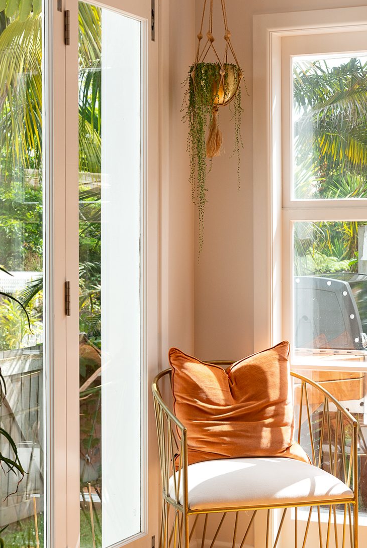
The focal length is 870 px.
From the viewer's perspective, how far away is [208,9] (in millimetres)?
3918

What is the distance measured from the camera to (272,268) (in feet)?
12.5

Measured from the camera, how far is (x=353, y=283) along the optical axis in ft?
12.3

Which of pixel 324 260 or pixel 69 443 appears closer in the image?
pixel 69 443

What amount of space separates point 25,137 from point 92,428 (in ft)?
3.65

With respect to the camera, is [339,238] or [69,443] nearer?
[69,443]

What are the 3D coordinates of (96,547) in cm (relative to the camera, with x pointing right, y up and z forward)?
(-33, -103, 328)

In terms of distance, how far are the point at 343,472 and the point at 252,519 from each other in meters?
0.44

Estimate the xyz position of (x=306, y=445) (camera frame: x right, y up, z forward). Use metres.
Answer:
(0.55, -0.76, 3.85)

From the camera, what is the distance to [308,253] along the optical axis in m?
3.85

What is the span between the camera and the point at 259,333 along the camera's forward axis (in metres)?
3.81

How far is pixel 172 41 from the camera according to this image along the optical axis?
3.75m

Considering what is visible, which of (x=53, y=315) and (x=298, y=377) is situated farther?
(x=298, y=377)

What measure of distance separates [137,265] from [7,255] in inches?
33.2

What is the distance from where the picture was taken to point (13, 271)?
9.34ft

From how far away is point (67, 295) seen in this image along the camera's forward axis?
10.1 feet

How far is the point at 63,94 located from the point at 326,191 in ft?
4.34

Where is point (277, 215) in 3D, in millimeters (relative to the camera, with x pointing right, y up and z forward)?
(416, 262, 3857)

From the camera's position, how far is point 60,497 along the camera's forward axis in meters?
3.03

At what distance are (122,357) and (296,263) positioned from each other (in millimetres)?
932

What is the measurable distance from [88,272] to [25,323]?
41 centimetres
